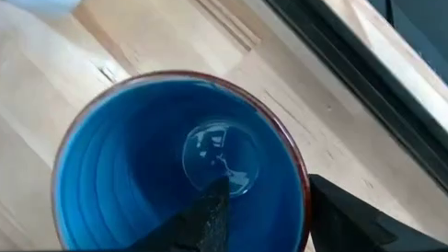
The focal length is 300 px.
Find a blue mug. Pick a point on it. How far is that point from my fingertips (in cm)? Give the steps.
Where the fingertips would meet: pixel (271, 187), depth ~ 10.9 cm
Blue mug: pixel (176, 131), depth ~ 14.5 cm
Ahead = object depth - fingertip depth = 14.5 - 10.9 = 3.6 cm
Right of the fingertips ~ -4.3 cm
Down from the fingertips ~ -2.1 cm
Distance = sqrt(ahead**2 + right**2 + down**2) = sqrt(3.6**2 + (-4.3)**2 + (-2.1)**2) = 6.0 cm
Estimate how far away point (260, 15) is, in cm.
18.8
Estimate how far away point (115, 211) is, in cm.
11.8
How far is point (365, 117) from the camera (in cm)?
18.7
